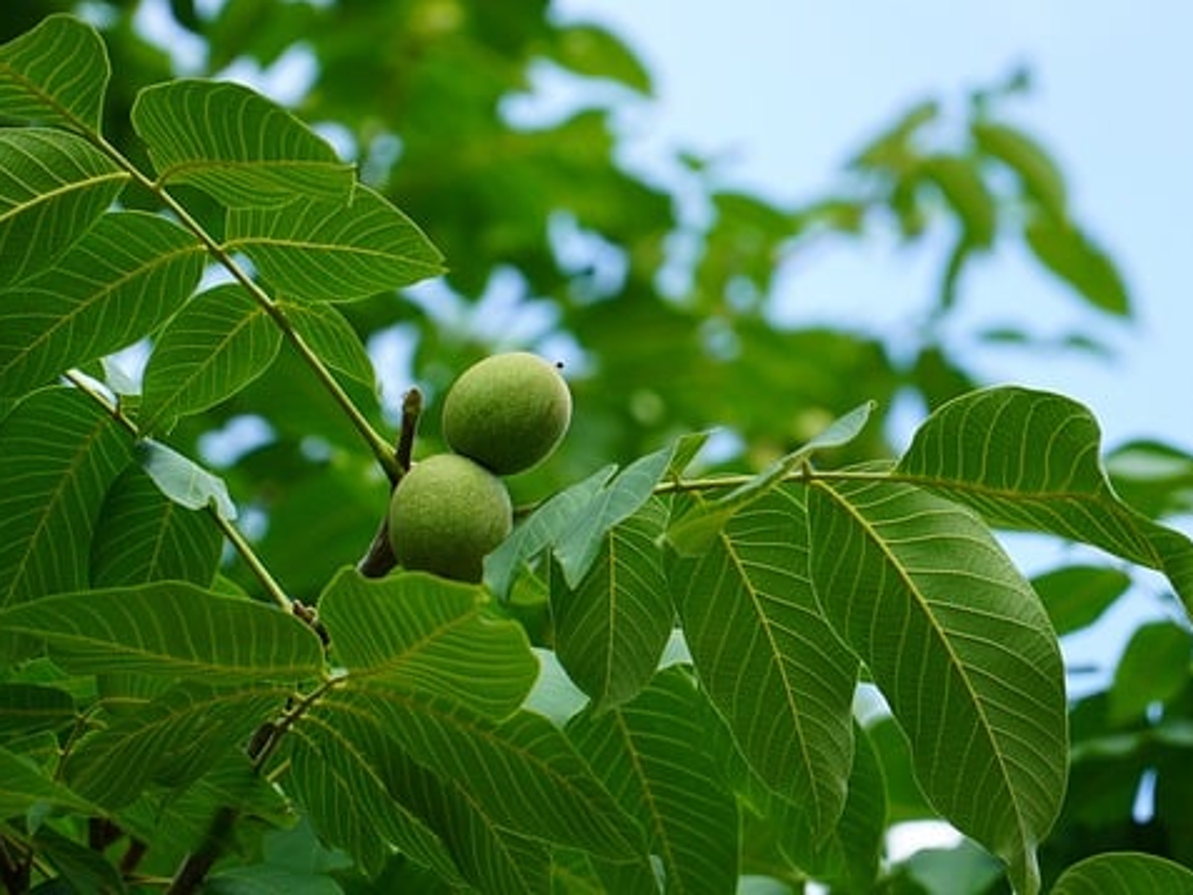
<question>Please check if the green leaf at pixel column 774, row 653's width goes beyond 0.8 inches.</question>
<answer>yes</answer>
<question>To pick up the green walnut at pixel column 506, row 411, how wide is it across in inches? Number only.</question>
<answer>1.6</answer>
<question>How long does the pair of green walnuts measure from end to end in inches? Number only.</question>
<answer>3.3</answer>
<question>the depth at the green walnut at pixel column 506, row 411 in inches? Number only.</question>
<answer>40.0</answer>
